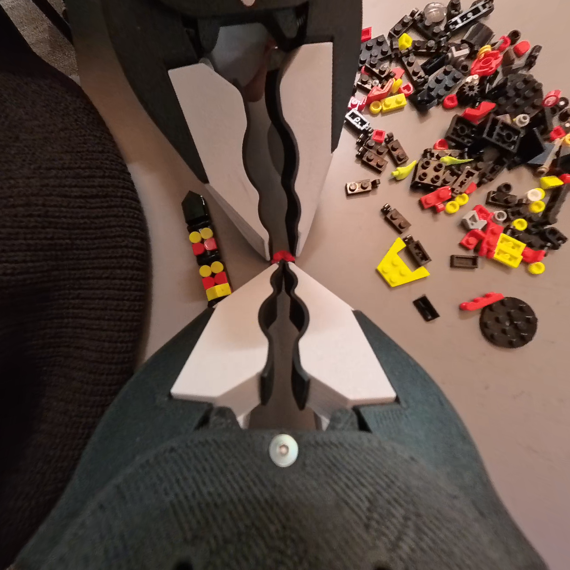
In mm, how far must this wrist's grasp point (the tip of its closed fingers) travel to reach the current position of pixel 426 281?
95

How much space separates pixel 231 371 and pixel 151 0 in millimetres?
118

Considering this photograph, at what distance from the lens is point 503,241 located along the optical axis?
155mm

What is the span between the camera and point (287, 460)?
0.170 ft

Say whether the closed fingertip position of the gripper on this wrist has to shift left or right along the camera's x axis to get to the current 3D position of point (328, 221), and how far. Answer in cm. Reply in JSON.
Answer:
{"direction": "right", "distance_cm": 3.0}

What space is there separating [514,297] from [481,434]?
89 millimetres

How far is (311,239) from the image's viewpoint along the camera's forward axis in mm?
166

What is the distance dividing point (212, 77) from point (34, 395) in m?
0.185

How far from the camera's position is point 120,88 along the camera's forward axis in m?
0.183

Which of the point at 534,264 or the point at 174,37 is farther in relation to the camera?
the point at 534,264

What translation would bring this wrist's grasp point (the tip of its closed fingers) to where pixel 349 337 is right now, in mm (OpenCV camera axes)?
(22, 32, -70)

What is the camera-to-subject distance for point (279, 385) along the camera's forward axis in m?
0.160

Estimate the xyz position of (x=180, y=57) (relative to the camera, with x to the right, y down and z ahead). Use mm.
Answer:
(-37, -81, 85)

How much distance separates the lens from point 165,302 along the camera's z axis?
169 mm

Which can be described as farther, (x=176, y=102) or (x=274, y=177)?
(x=274, y=177)

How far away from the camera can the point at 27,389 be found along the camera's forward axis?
0.132 metres

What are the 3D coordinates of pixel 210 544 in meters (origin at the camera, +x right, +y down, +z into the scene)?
(-0.012, 0.042, 0.039)

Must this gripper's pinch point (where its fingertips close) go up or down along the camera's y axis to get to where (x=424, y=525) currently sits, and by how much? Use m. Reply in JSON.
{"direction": "down", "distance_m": 0.055}

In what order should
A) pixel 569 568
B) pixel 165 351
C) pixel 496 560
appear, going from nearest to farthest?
pixel 496 560 → pixel 165 351 → pixel 569 568

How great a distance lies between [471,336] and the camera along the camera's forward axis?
0.155m

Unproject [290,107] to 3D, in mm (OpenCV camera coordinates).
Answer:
(2, -78, 104)

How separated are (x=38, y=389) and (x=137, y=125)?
7.34 inches

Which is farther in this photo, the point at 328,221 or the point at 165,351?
the point at 328,221

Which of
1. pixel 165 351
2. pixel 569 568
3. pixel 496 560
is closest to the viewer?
pixel 496 560

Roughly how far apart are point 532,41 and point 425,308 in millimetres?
201

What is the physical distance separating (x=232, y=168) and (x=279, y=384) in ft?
0.433

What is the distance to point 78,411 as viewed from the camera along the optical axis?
13.8cm
